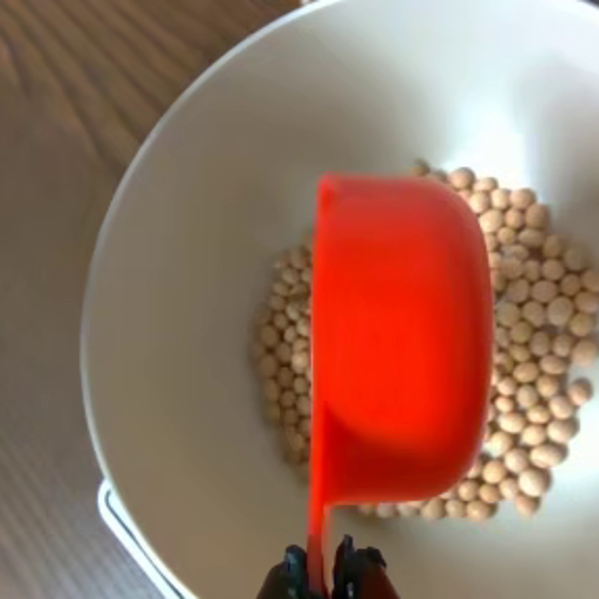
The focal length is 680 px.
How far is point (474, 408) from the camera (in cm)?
9.9
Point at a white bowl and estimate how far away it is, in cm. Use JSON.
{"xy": [524, 90], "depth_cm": 17.8}
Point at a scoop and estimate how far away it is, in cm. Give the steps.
Location: (403, 303)
Edge pixels: (314, 382), (489, 385)
Size in the image = √((489 - 314)² + (385 - 382)²) = 175 px
Actual size ≈ 2.7 cm
Depth = focal length × actual size / size in the image = 680 × 2.7 / 175 = 10.5 cm
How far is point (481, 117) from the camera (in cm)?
19.7
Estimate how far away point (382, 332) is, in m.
0.10
